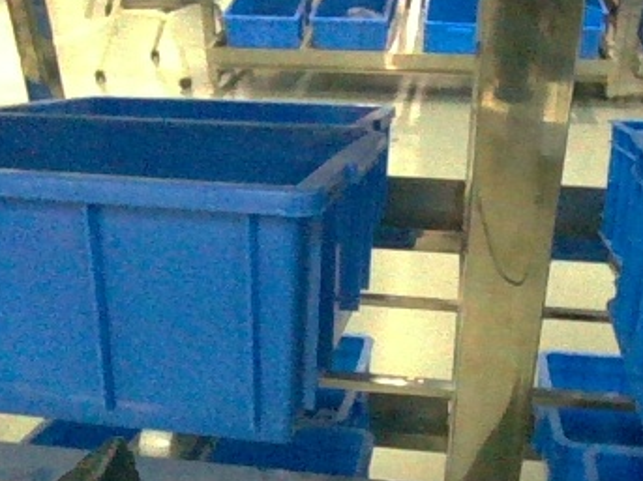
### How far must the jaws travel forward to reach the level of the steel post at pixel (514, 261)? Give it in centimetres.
Around 23.3 cm

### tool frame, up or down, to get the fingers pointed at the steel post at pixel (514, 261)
Down

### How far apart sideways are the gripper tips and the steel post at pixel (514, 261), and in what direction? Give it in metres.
Right 0.048 m

